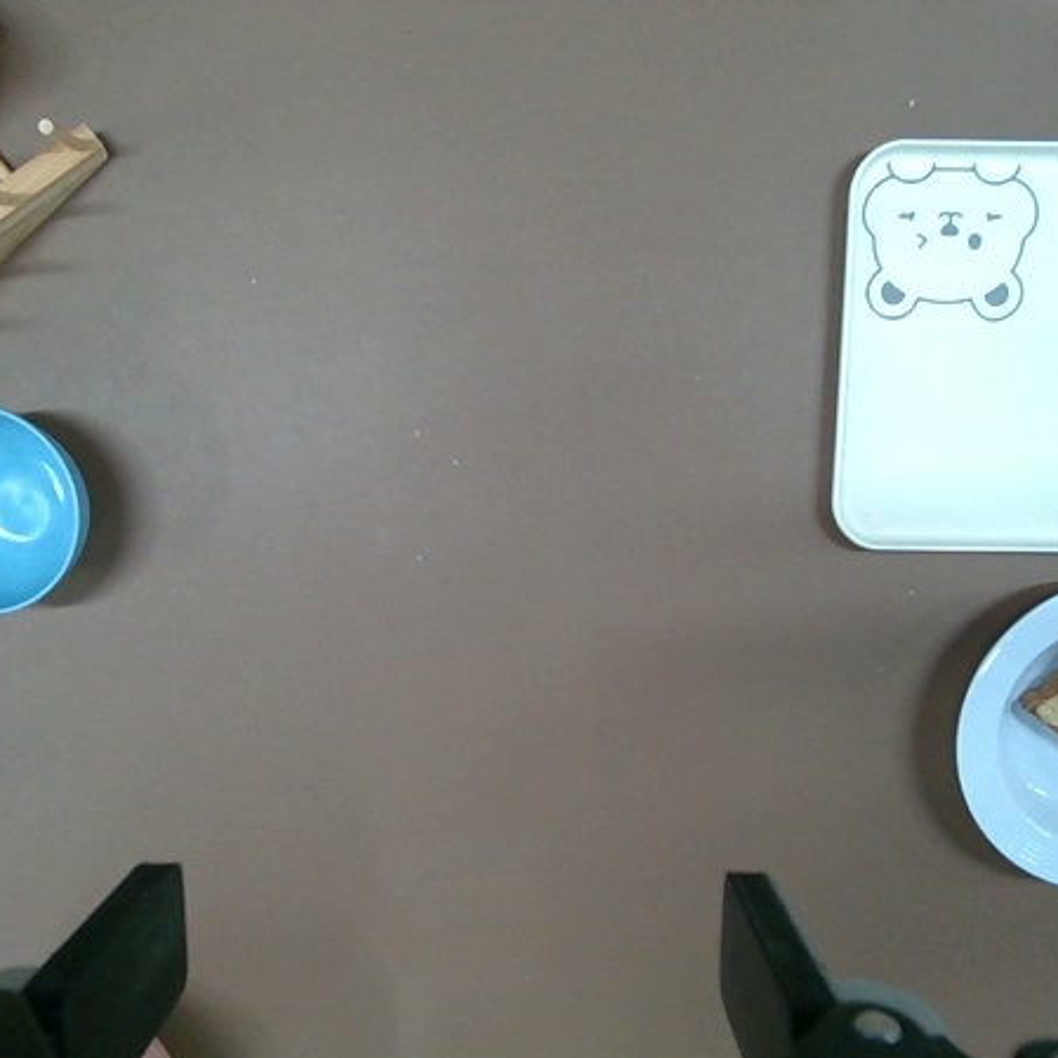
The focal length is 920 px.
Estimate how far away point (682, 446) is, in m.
0.623
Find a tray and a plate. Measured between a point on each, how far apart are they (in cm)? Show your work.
Tray: at (1049, 387), depth ≈ 61.2 cm
Plate: at (1037, 795), depth ≈ 63.5 cm
Difference across the image ≈ 28.1 cm
Depth difference = 63.5 − 61.2 = 2.3 cm
Total distance = √(difference across the image² + depth difference²) = √(28.1² + 2.3²) = 28.2 cm
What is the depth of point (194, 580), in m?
0.639
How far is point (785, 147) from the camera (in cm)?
59.6
